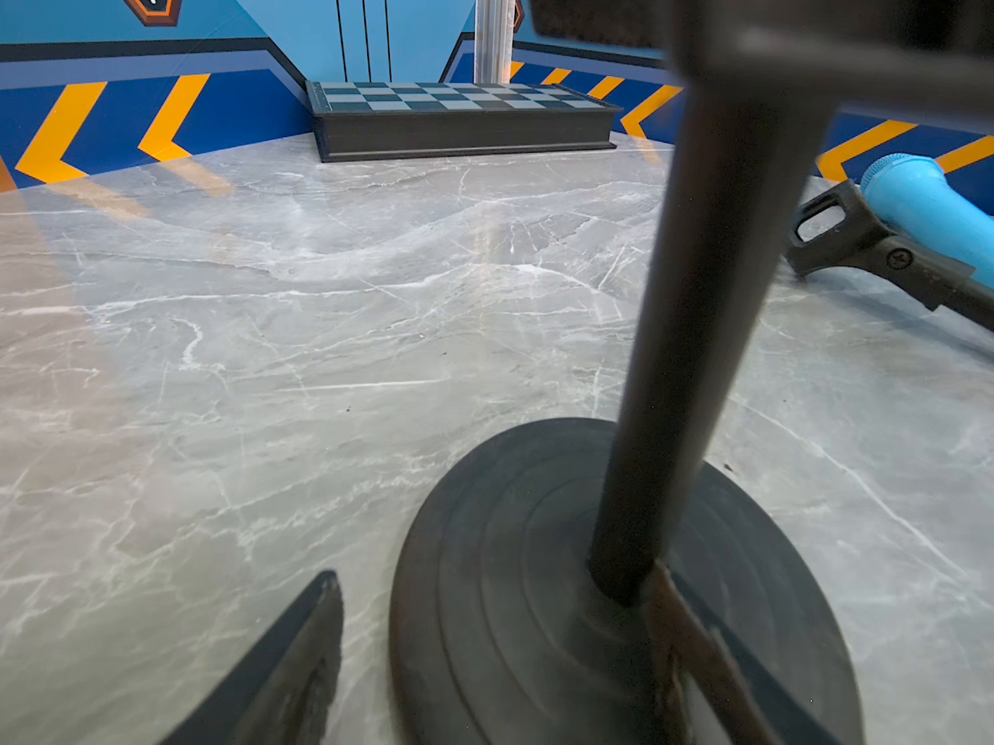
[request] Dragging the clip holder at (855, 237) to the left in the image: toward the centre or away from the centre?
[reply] toward the centre
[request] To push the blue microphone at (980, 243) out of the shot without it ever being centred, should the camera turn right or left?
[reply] left
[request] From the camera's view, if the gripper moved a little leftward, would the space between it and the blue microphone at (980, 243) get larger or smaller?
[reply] larger
